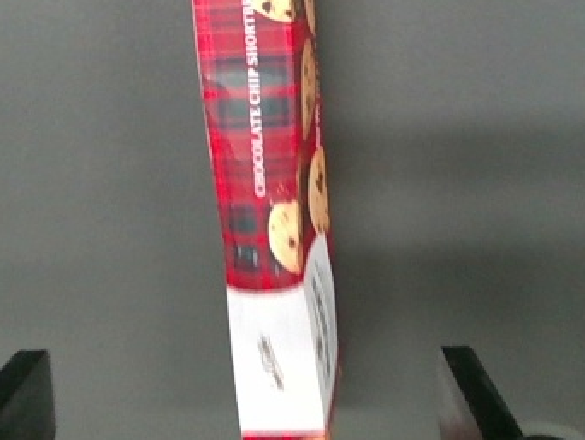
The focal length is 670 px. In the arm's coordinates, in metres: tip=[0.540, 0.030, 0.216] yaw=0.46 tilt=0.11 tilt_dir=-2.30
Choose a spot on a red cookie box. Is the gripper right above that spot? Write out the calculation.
Red cookie box: pixel (271, 216)
Where the gripper would land: (285, 204)
Error right in the picture ≈ -0.007 m
Error up in the picture ≈ -0.004 m
Picture right, in the arm's axes = (cos(yaw), sin(yaw)) = (cos(0.46), sin(0.46)) = (0.896, 0.444)
Picture up, in the arm's axes = (-sin(yaw), cos(yaw)) = (-0.444, 0.896)
Move = error right * picture right + error up * picture up = -0.007 * (0.896, 0.444) + (-0.004) * (-0.444, 0.896) = (-0.004, -0.007) m
Target = tip + move = (0.540, 0.030) + (-0.004, -0.007) = (0.536, 0.023) m
Length of the move = sqrt((-0.004)^2 + (-0.007)^2) = 0.008 m
Lined up (within 0.02 m)? 0.008 < 0.02, so yes
